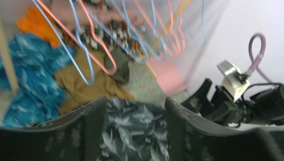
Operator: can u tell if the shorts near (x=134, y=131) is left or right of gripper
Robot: left
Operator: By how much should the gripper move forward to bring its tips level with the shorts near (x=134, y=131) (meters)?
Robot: approximately 0.110 m
